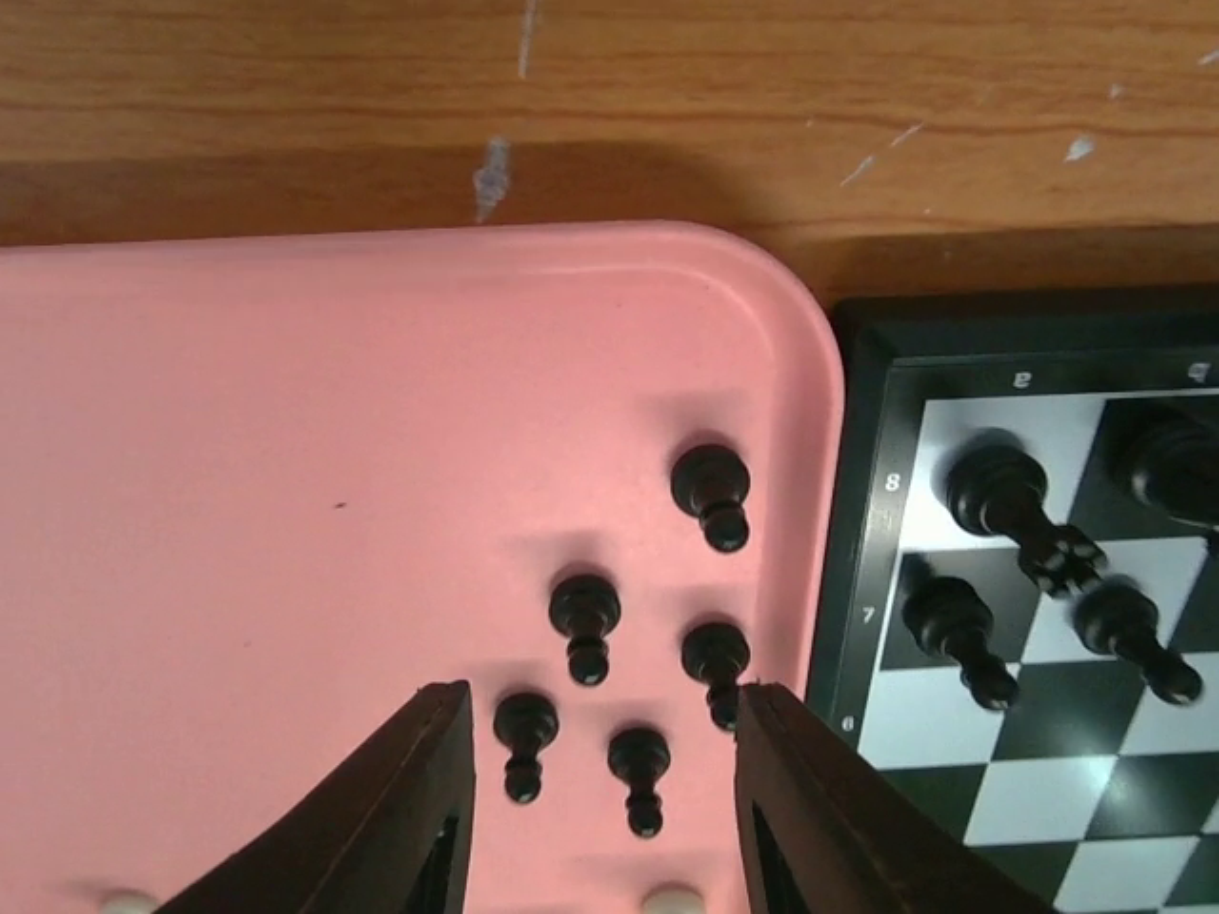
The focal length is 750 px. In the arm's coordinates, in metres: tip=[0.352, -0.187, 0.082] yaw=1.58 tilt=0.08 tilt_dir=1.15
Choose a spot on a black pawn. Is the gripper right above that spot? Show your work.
Black pawn: pixel (709, 480)
Going straight down, the gripper lands at: (585, 490)
Gap right in the image ≈ 0.023 m
Gap up in the image ≈ 0.006 m
Image right, in the arm's axes = (cos(yaw), sin(yaw)) = (cos(1.58), sin(1.58)) = (-0.009, 1.000)
Image up, in the arm's axes = (-sin(yaw), cos(yaw)) = (-1.000, -0.009)
Move = gap right × image right + gap up × image up = 0.023 × (-0.009, 1.000) + 0.006 × (-1.000, -0.009) = (-0.006, 0.023) m
Target = tip + move = (0.352, -0.187) + (-0.006, 0.023) = (0.346, -0.164) m
Distance to move = √((-0.006)² + 0.023²) = 0.024 m
Lined up (within 0.02 m)? 0.024 ≥ 0.02, so no
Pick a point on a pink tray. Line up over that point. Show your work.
Pink tray: pixel (311, 467)
Going straight down, the gripper lands at: (585, 490)
Gap right in the image ≈ -0.054 m
Gap up in the image ≈ 0.007 m
Image right, in the arm's axes = (cos(yaw), sin(yaw)) = (cos(1.58), sin(1.58)) = (-0.009, 1.000)
Image up, in the arm's axes = (-sin(yaw), cos(yaw)) = (-1.000, -0.009)
Move = gap right × image right + gap up × image up = -0.054 × (-0.009, 1.000) + 0.007 × (-1.000, -0.009) = (-0.007, -0.054) m
Target = tip + move = (0.352, -0.187) + (-0.007, -0.054) = (0.345, -0.241) m
Distance to move = √((-0.007)² + (-0.054)²) = 0.054 m
Lined up already (within 0.02 m)? 0.054 ≥ 0.02, so no
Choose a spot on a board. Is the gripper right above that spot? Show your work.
Board: pixel (1080, 789)
Going straight down, the gripper lands at: (585, 490)
Gap right in the image ≈ 0.120 m
Gap up in the image ≈ -0.081 m
Image right, in the arm's axes = (cos(yaw), sin(yaw)) = (cos(1.58), sin(1.58)) = (-0.009, 1.000)
Image up, in the arm's axes = (-sin(yaw), cos(yaw)) = (-1.000, -0.009)
Move = gap right × image right + gap up × image up = 0.120 × (-0.009, 1.000) + (-0.081) × (-1.000, -0.009) = (0.080, 0.121) m
Target = tip + move = (0.352, -0.187) + (0.080, 0.121) = (0.432, -0.066) m
Distance to move = √(0.080² + 0.121²) = 0.145 m
Lined up (within 0.02 m)? 0.145 ≥ 0.02, so no
